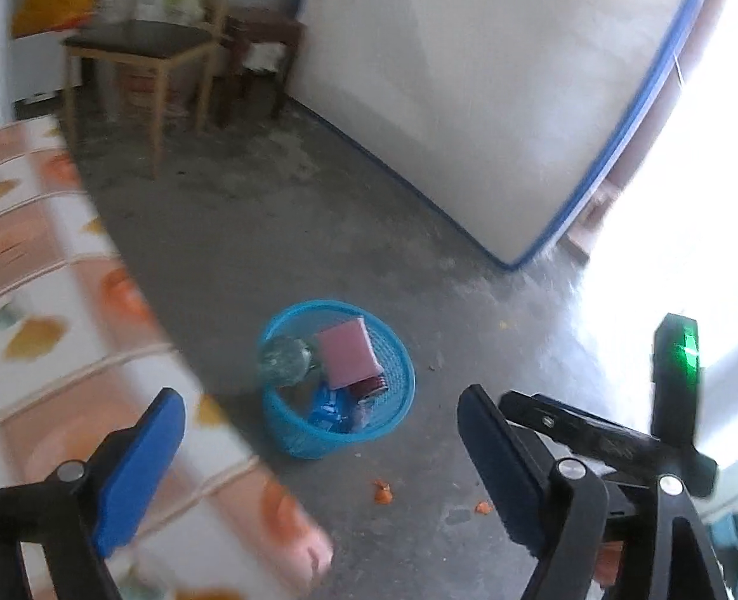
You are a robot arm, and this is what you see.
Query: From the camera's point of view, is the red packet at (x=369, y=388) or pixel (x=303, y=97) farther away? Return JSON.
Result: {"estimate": "pixel (x=303, y=97)"}
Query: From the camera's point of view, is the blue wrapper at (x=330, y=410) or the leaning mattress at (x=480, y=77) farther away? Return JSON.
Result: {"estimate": "leaning mattress"}
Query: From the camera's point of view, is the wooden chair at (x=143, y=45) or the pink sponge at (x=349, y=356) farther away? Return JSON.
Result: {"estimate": "wooden chair"}
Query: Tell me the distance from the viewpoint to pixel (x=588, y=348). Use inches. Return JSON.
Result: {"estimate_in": 50.0}
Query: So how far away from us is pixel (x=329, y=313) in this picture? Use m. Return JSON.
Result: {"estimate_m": 0.668}
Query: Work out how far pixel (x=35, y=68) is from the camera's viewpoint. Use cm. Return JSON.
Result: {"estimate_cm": 92.2}
